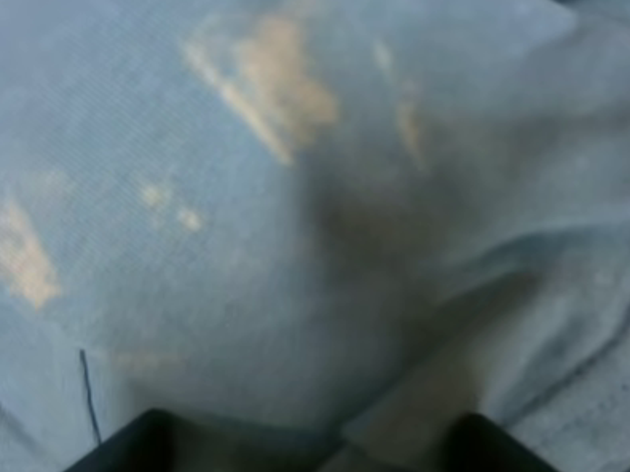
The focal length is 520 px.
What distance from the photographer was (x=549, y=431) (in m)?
0.093

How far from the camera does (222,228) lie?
0.094 meters

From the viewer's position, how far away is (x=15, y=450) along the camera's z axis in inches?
3.87

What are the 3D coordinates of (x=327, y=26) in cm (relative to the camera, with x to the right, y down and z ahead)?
(0.2, -3.7, 9.3)

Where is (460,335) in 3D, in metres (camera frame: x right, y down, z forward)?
(0.025, 0.017, 0.088)

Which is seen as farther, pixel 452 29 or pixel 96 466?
pixel 452 29

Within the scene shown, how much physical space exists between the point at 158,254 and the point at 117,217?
10 millimetres

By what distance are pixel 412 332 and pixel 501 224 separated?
2.4cm

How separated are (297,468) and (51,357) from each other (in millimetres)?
51

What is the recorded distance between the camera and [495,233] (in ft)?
0.301

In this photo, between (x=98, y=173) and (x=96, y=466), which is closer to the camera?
(x=96, y=466)

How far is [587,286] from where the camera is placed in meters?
0.091

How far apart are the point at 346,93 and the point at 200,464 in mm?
72

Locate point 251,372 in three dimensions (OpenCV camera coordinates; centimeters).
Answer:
(-1.1, 2.4, 8.9)

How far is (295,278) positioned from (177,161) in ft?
0.100

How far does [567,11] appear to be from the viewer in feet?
0.298

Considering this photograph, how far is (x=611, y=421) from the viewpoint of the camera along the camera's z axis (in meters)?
0.092

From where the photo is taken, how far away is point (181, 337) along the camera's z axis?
0.292 ft

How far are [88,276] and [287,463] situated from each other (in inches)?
1.97

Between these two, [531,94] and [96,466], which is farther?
[531,94]

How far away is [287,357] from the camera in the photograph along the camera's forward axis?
3.51 inches
